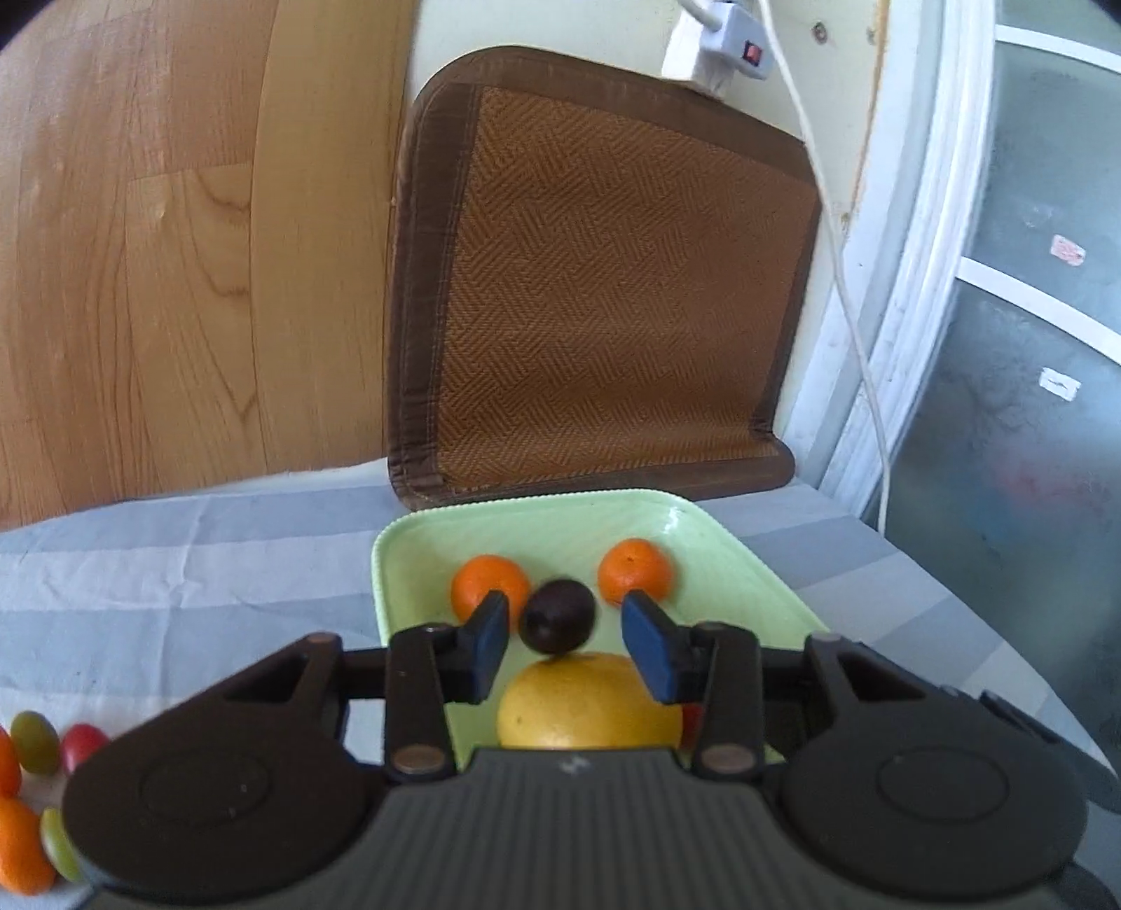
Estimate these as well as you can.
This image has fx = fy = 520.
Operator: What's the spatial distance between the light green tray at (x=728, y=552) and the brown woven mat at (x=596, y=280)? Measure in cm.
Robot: 21.4 cm
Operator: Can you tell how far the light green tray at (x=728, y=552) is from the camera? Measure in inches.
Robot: 10.2 in
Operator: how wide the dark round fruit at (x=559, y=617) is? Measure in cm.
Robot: 2.2 cm
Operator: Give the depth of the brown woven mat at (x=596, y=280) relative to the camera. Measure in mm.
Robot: 355 mm
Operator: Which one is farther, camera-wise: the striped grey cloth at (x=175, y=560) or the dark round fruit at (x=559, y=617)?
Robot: The striped grey cloth
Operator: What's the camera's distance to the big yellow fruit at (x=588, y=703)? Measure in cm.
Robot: 15.0 cm
